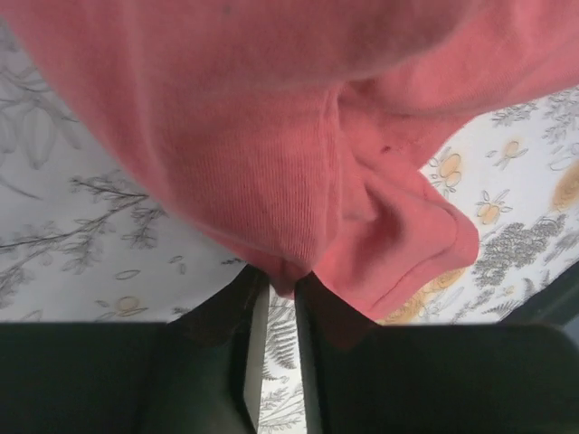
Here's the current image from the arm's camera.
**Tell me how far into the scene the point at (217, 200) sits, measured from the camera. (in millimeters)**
Roughly 102 mm.

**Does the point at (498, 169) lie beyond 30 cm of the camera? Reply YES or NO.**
NO

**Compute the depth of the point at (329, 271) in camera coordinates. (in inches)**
Estimated at 6.2 in.

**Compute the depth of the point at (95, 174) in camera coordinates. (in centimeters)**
10.6 cm, roughly.

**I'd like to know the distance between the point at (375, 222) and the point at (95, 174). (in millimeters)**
They're about 105 mm apart.

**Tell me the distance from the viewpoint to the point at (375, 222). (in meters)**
About 0.147 m from the camera.

